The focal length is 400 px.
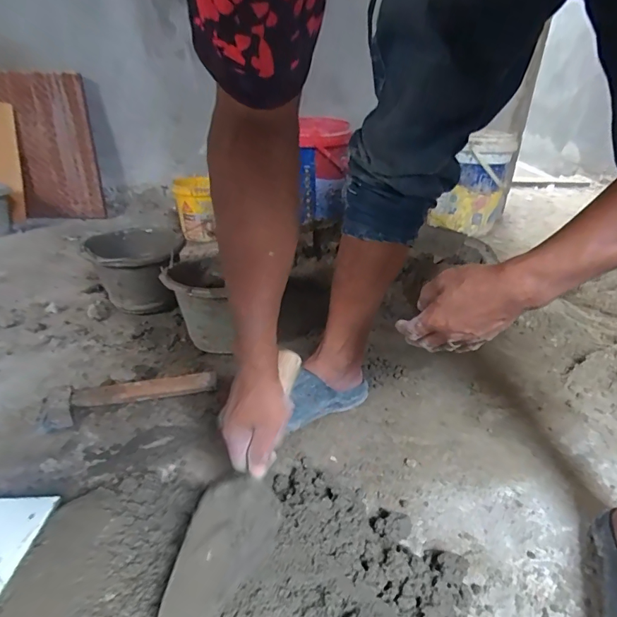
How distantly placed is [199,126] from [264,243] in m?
1.609

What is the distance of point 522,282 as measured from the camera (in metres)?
0.328

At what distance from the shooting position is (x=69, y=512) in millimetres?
484

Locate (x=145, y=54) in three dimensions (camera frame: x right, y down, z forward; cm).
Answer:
(-60.9, -95.9, 168.1)

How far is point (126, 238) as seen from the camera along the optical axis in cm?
107.5

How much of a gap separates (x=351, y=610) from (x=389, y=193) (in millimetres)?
477

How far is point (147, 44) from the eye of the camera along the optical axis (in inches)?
65.69

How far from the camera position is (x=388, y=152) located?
0.495 meters

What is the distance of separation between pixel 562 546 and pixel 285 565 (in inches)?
13.64

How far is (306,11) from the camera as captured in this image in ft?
0.893

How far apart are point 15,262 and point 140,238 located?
50.6cm

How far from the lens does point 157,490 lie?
51.7 cm

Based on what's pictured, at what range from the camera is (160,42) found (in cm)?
168.1

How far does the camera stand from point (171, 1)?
165.1cm

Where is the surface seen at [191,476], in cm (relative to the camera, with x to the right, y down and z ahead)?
(-16.3, 24.1, 57.2)

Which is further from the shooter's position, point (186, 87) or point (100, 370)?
point (186, 87)

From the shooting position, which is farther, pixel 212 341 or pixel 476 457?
pixel 212 341

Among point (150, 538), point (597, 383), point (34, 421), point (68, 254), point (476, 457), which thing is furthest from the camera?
point (68, 254)

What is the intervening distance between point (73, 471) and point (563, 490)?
699 millimetres

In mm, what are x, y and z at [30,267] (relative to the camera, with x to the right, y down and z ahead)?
(-809, -110, 1277)

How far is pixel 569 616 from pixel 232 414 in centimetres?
42.4

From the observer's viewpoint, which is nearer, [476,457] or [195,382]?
[476,457]

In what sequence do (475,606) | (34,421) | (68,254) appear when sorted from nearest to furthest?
(475,606) → (34,421) → (68,254)
